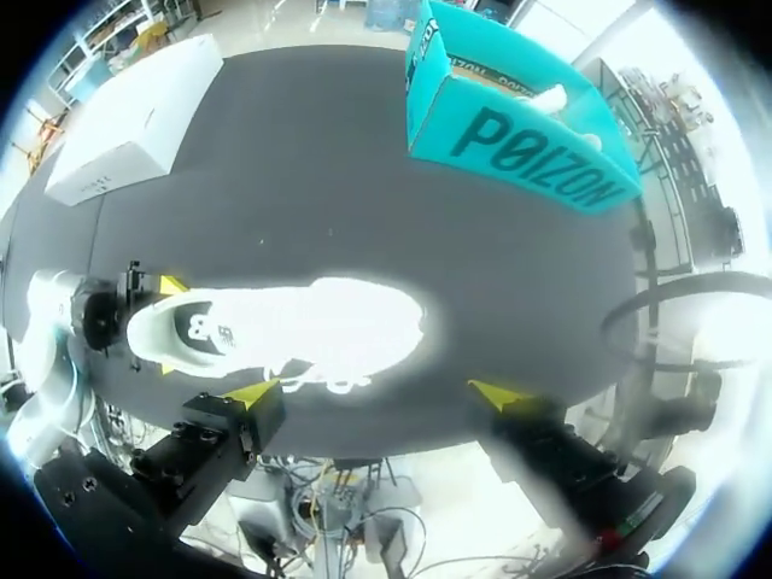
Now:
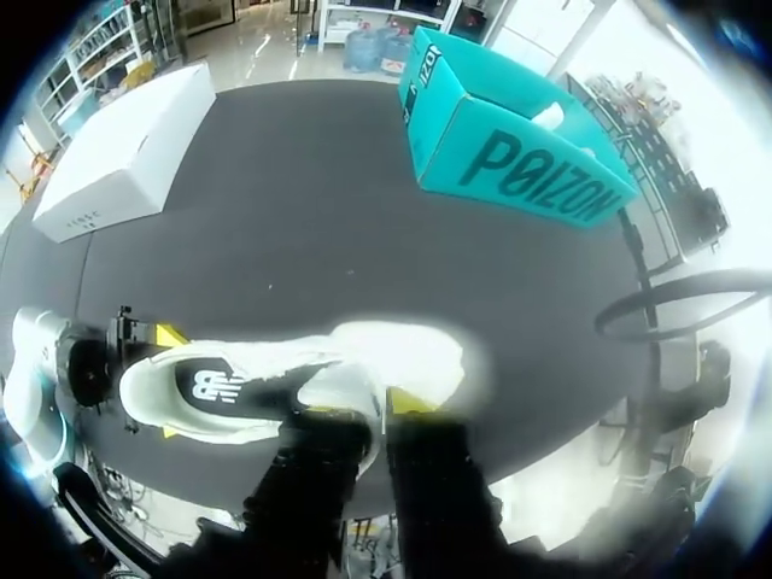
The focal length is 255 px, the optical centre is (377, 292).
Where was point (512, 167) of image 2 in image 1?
[503, 143]
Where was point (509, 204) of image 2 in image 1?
[503, 179]
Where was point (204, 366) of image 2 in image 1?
[198, 310]
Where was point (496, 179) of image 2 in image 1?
[488, 153]
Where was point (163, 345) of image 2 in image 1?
[165, 293]
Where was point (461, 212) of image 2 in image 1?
[449, 182]
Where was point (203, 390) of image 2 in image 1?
[196, 331]
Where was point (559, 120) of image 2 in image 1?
[562, 102]
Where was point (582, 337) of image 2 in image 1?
[562, 321]
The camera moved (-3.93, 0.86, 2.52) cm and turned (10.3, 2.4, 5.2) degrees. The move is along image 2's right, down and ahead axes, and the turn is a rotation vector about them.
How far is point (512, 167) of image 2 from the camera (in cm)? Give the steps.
Same point in image 1: (503, 143)
Lens distortion: too large to triangulate
Depth ≈ 26.3 cm
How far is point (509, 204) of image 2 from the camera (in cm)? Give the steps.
Same point in image 1: (503, 179)
Lens distortion: too large to triangulate
Depth ≈ 34.2 cm
